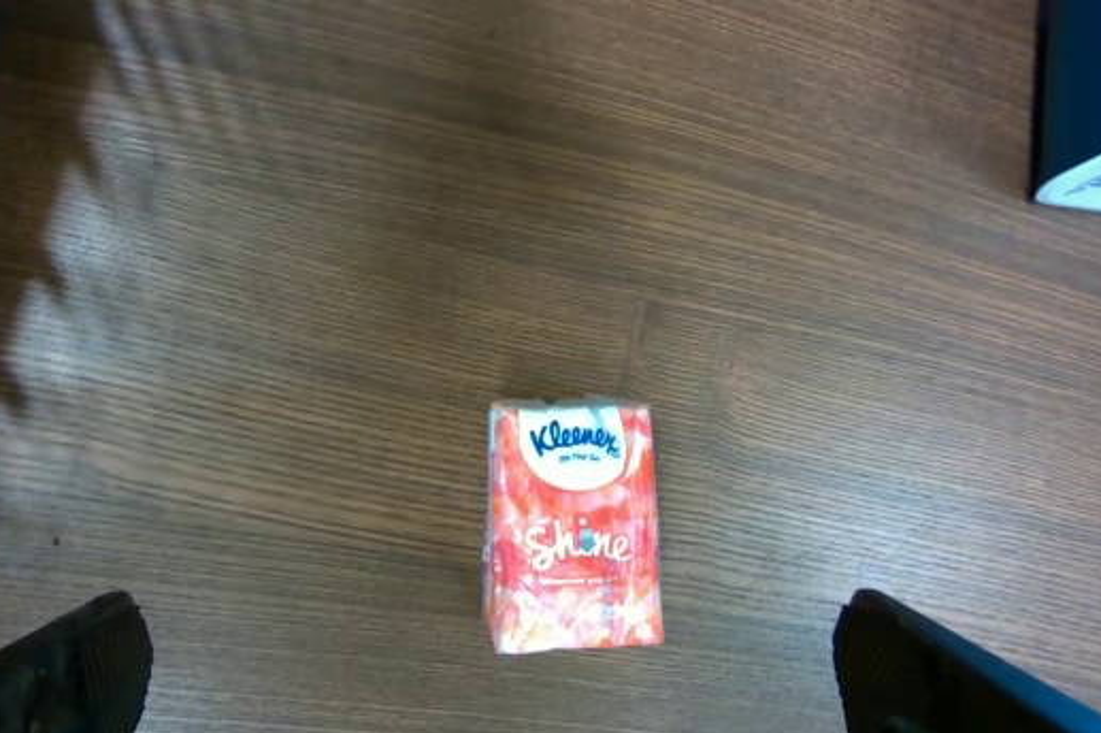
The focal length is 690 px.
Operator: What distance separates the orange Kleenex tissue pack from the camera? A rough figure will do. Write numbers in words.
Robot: Twenty-one centimetres
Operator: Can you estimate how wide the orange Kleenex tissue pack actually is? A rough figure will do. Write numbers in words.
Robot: Five centimetres
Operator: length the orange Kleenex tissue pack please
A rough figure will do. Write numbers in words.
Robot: Seven centimetres
